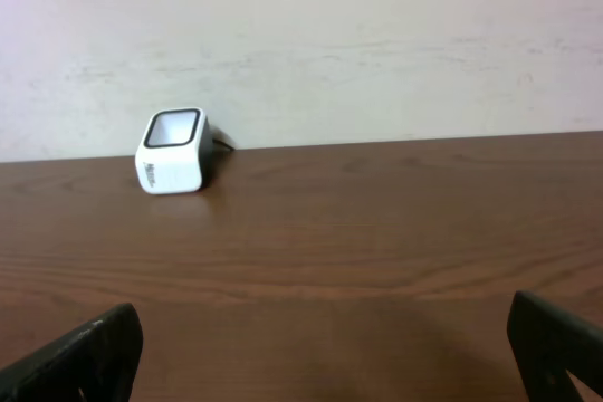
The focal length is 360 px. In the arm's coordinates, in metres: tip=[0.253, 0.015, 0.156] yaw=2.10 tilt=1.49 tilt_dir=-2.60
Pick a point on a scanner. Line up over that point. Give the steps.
Scanner: at (172, 151)
Where the gripper would land: below the image
Error right in the image ≈ -0.203 m
Error up in the image ≈ 0.383 m
Image right, in the arm's axes = (cos(yaw), sin(yaw)) = (cos(2.10), sin(2.10)) = (-0.505, 0.863)
Image up, in the arm's axes = (-sin(yaw), cos(yaw)) = (-0.863, -0.505)
Move = error right * image right + error up * image up = -0.203 * (-0.505, 0.863) + 0.383 * (-0.863, -0.505) = (-0.228, -0.369) m
Goal = tip + move = (0.253, 0.015) + (-0.228, -0.369) = (0.025, -0.354) m
Length of the move = sqrt((-0.228)^2 + (-0.369)^2) = 0.434 m
Lined up to begin with (within 0.02 m)? 0.434 >= 0.02, so no
